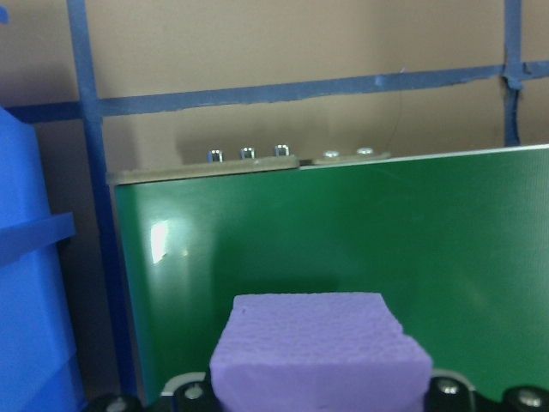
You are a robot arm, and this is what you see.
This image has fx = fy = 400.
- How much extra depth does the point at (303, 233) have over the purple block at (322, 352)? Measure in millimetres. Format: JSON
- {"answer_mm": 46}
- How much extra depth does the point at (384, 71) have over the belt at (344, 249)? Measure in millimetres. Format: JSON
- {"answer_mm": 58}
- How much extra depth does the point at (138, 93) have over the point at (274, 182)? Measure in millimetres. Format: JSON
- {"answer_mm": 62}
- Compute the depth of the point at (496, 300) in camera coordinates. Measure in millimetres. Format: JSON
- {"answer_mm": 172}
